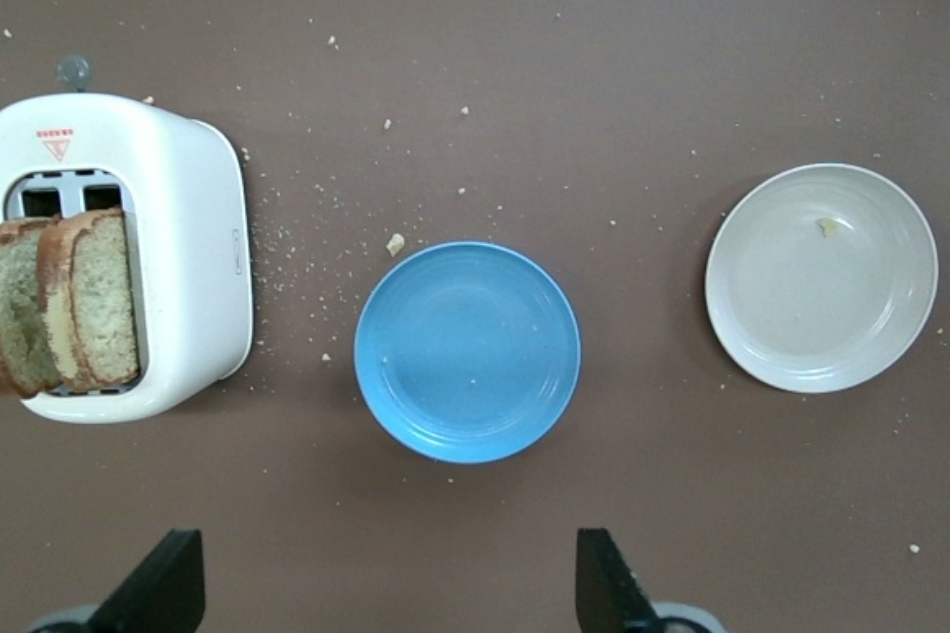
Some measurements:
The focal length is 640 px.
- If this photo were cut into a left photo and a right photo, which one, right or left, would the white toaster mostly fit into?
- left
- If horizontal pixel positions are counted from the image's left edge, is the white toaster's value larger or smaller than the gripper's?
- smaller
